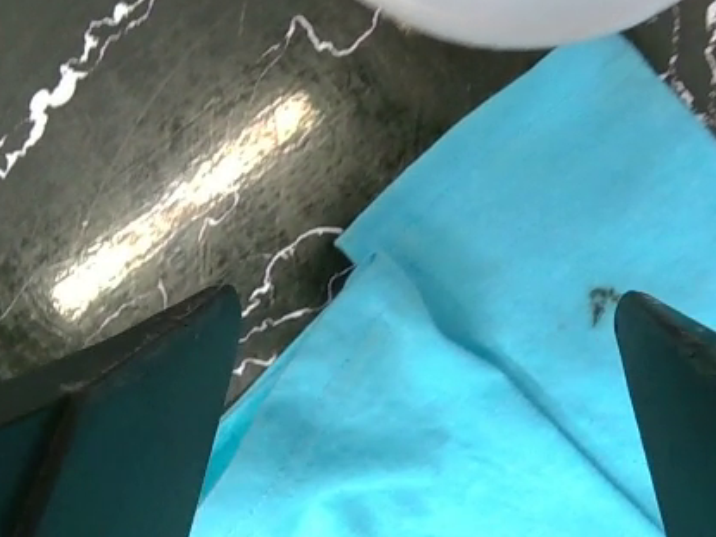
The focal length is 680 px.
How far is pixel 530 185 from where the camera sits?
0.185 m

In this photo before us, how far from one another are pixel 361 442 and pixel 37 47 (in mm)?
145

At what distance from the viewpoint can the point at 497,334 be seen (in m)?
0.193

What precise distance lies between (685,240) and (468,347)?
0.228ft

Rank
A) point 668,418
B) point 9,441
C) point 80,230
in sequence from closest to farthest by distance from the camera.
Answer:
point 9,441 < point 668,418 < point 80,230

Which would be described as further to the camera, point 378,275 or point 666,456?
point 378,275

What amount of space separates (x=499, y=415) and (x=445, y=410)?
0.052ft

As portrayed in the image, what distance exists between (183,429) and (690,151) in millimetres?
147

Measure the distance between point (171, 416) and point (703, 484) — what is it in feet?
0.289

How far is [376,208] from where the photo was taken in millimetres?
181

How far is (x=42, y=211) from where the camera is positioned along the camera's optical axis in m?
0.202

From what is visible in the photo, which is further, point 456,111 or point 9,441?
point 456,111

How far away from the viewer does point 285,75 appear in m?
0.189

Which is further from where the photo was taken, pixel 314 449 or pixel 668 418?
pixel 314 449

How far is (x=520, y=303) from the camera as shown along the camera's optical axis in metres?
0.191

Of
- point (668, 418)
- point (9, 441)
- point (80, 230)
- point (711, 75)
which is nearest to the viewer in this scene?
point (9, 441)

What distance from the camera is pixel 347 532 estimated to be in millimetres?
206

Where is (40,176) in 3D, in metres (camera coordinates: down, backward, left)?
(-0.026, -0.200, 0.090)

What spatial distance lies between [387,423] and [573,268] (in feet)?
0.232

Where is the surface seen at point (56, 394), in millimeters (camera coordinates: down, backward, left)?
(16, -92, 39)

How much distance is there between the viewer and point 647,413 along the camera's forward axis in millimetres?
130

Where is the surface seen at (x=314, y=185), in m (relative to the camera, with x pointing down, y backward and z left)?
(-0.024, -0.194, 0.012)

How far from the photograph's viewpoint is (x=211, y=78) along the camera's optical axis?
0.627ft
